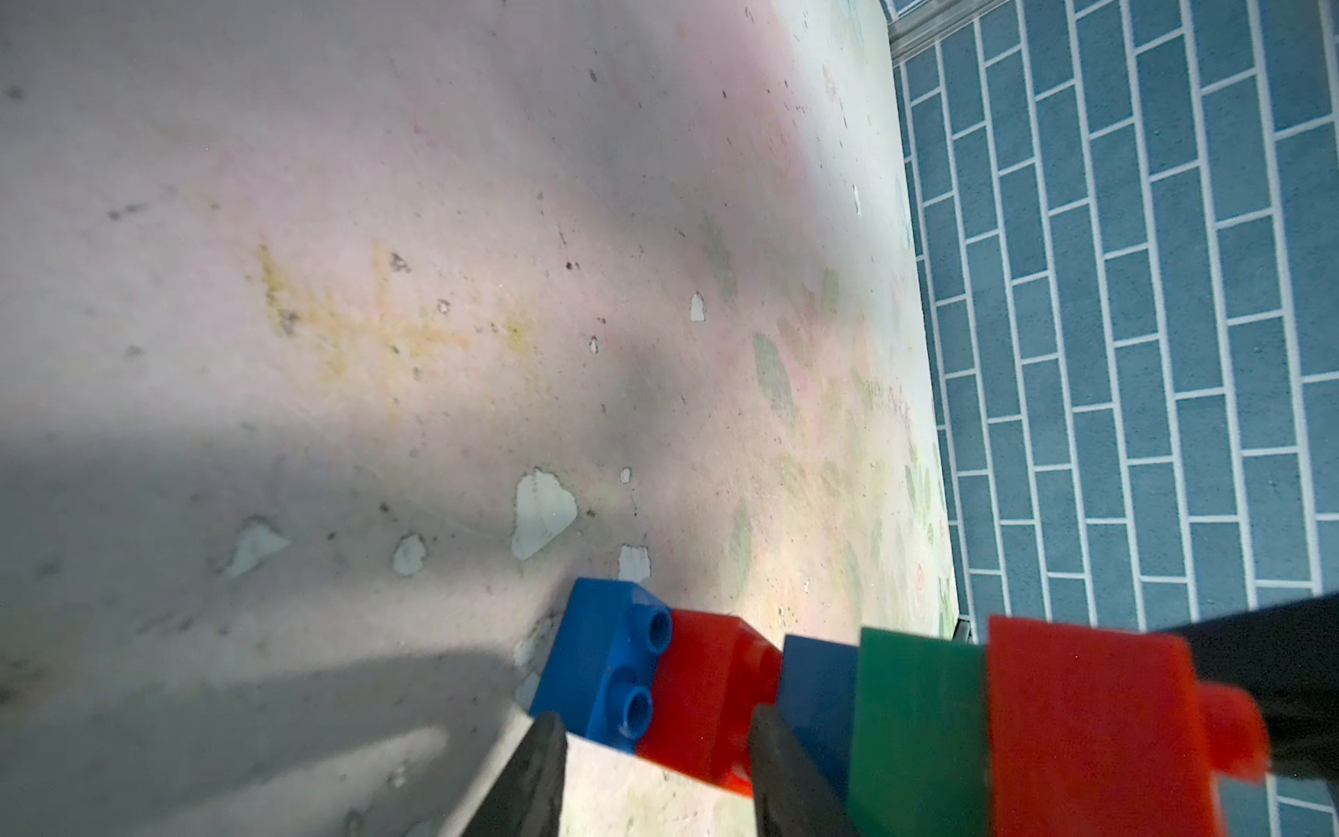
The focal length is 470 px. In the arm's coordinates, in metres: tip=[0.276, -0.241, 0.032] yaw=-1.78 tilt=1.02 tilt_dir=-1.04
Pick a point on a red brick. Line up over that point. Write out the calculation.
Red brick: at (703, 696)
Going straight down, the gripper lands at: (638, 708)
Offset right in the image: about 0.009 m
Offset up in the image: about 0.002 m
Image right, in the arm's axes = (cos(yaw), sin(yaw)) = (cos(-1.78), sin(-1.78)) = (-0.208, -0.978)
Image up, in the arm's axes = (-sin(yaw), cos(yaw)) = (0.978, -0.208)
Move = offset right * image right + offset up * image up = 0.009 * (-0.208, -0.978) + 0.002 * (0.978, -0.208) = (0.000, -0.009) m
New position = tip + move = (0.276, -0.241) + (0.000, -0.009) = (0.276, -0.250) m
Length of the move = sqrt(0.000^2 + (-0.009)^2) = 0.009 m
Already lined up (within 0.02 m)? 0.009 < 0.02, so yes
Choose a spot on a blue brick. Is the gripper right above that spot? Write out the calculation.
Blue brick: at (609, 667)
Going straight down, the gripper lands at: (638, 708)
Offset right in the image: about -0.006 m
Offset up in the image: about 0.008 m
Image right, in the arm's axes = (cos(yaw), sin(yaw)) = (cos(-1.78), sin(-1.78)) = (-0.208, -0.978)
Image up, in the arm's axes = (-sin(yaw), cos(yaw)) = (0.978, -0.208)
Move = offset right * image right + offset up * image up = -0.006 * (-0.208, -0.978) + 0.008 * (0.978, -0.208) = (0.009, 0.004) m
New position = tip + move = (0.276, -0.241) + (0.009, 0.004) = (0.285, -0.237) m
Length of the move = sqrt(0.009^2 + 0.004^2) = 0.010 m
Lined up (within 0.02 m)? 0.010 < 0.02, so yes
